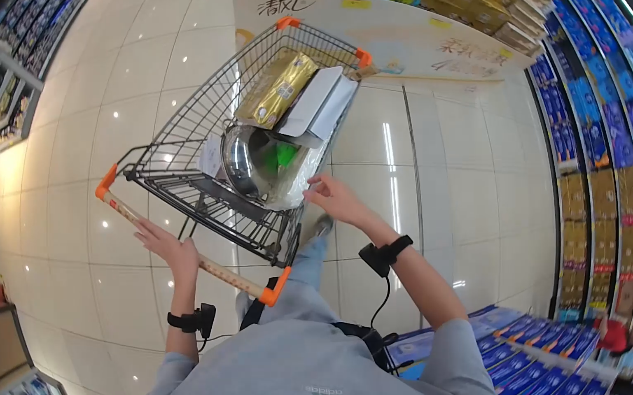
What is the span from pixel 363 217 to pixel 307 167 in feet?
1.28

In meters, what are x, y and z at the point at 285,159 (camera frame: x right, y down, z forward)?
(-0.122, -0.150, 0.998)

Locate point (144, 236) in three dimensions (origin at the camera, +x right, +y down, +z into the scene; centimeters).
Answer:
(-36.2, 7.5, 43.8)

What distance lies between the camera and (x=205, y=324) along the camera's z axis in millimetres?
427

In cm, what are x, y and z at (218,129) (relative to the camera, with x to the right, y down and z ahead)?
(-37.8, -26.2, 89.8)

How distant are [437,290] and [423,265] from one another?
51 millimetres

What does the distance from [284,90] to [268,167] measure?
1.023 ft

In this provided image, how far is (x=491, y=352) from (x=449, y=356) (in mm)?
1293

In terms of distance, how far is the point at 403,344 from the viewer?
4.555 feet

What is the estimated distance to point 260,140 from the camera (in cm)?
96.5

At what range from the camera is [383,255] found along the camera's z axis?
18.35 inches

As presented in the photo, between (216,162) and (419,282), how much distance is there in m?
0.79

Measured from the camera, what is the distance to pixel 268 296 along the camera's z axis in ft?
1.55

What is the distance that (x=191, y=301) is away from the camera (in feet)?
1.33

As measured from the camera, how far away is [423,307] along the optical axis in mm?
388

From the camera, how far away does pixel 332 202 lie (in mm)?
464

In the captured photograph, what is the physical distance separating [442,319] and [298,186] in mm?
547

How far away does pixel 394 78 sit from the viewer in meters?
1.71
